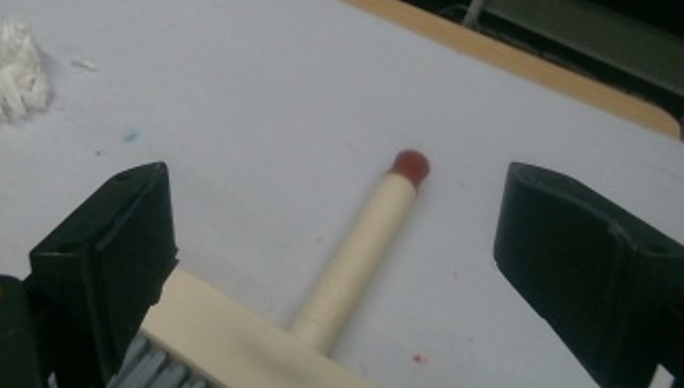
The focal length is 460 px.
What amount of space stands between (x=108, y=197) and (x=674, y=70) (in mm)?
1821

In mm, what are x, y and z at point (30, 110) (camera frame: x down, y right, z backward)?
(-51, -191, -262)

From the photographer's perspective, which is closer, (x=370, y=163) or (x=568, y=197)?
(x=568, y=197)

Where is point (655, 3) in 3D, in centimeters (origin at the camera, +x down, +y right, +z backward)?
(-56.4, 91.7, -141.2)

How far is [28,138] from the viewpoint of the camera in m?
0.25

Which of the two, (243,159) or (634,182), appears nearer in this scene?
(243,159)

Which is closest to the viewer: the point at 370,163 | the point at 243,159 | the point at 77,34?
the point at 243,159

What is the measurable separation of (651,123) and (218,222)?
1.353ft

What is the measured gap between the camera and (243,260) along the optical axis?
0.23 meters

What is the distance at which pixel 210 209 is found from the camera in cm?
24.4

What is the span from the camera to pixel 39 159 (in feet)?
0.78

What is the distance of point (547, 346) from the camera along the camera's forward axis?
9.39 inches

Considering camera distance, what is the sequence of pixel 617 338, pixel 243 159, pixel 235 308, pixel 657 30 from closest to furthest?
1. pixel 617 338
2. pixel 235 308
3. pixel 243 159
4. pixel 657 30

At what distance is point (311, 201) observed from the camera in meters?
0.27

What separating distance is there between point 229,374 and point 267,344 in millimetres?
18

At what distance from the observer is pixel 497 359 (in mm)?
227

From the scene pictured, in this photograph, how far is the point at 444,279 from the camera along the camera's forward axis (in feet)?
0.82

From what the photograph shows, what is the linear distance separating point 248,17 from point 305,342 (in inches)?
11.90

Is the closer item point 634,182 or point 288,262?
point 288,262

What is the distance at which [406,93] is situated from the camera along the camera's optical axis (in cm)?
36.1

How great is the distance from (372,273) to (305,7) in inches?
11.44

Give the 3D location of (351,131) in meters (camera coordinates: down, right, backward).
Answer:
(-0.043, 0.006, -0.315)

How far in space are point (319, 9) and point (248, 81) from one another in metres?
0.14
